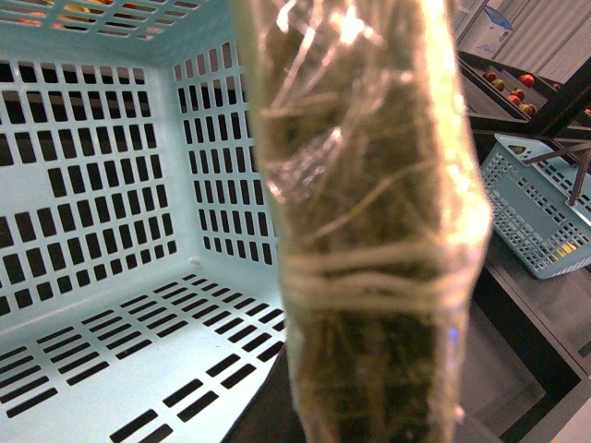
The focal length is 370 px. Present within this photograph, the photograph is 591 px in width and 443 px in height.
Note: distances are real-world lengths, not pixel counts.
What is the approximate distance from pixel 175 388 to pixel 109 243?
14.3 centimetres

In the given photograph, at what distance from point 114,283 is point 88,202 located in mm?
72

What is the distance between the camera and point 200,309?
0.980 feet

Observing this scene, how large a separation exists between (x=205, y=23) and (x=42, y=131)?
0.139 metres

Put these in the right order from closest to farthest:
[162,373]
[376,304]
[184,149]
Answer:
[376,304] < [162,373] < [184,149]

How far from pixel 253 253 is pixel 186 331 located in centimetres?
8.3

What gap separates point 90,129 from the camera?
0.926ft

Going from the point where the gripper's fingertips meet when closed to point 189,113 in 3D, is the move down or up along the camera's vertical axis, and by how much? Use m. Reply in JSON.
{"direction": "up", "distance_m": 0.115}

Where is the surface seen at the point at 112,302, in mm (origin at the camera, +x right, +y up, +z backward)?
(-155, -64, -311)

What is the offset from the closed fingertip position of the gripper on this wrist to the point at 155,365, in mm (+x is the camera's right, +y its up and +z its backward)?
(-103, -73, -141)

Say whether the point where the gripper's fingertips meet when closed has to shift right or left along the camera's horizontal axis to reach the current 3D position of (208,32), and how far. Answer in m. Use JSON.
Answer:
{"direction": "left", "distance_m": 0.072}

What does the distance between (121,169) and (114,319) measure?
0.122 meters

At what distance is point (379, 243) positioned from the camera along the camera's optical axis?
0.061 meters

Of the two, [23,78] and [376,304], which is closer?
[376,304]

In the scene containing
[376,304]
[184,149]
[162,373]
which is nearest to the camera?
[376,304]

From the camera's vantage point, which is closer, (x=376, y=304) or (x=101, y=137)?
(x=376, y=304)

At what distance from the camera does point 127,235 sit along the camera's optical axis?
0.315m

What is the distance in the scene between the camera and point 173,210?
340 millimetres

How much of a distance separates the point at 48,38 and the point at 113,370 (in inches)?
8.77

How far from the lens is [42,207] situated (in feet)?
0.873

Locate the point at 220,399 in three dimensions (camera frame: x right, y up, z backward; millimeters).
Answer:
(-44, -102, -216)

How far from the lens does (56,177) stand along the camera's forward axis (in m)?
0.270

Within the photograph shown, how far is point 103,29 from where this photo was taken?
25.1 centimetres

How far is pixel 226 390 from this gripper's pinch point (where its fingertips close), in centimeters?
15.3

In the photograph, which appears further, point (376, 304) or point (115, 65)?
point (115, 65)

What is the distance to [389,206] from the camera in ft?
0.200

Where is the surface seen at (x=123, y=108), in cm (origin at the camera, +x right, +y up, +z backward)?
(-13.9, 9.6, -29.6)
